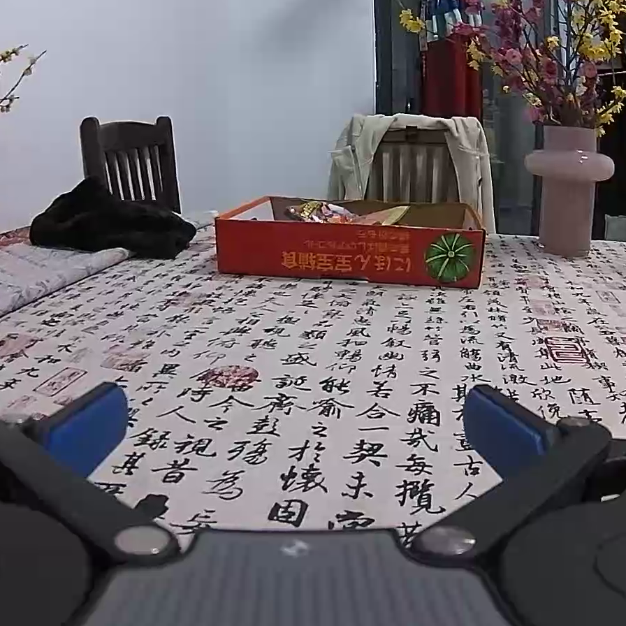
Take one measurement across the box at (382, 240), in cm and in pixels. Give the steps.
True size: about 32.0 cm
Opposite edges: (215, 231), (483, 246)
Size in the image = sqrt((483 - 215)^2 + (246 - 231)^2) = 268 px
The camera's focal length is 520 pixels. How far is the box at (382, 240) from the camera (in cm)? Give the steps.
Distance from the camera = focal length * true size / size in the image = 520 * 32.0 / 268 = 62.1 cm
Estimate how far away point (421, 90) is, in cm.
169.0
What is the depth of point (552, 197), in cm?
73.6
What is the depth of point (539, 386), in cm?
34.6
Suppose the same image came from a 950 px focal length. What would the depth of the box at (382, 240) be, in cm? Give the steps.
Distance from the camera = focal length * true size / size in the image = 950 * 32.0 / 268 = 113.4 cm
